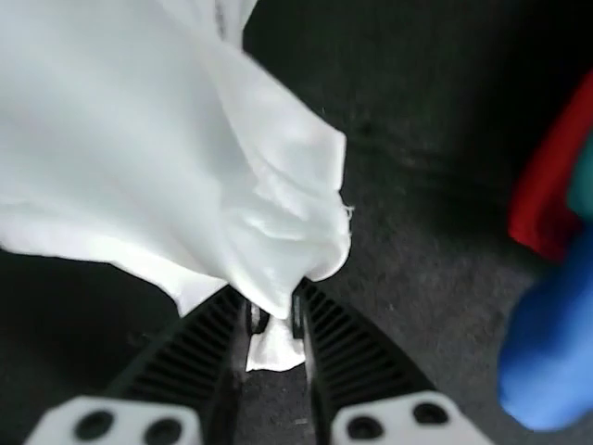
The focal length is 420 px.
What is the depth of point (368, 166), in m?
0.165
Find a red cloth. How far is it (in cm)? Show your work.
Location: (547, 185)
Edges: (535, 251), (570, 97)
Apparent size = √((570 − 535)² + (251 − 97)²) = 158 px
True size ≈ 5.4 cm
Depth = focal length × true size / apparent size = 420 × 5.4 / 158 = 14.4 cm
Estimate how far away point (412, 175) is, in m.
0.165
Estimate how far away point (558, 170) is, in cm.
14.2
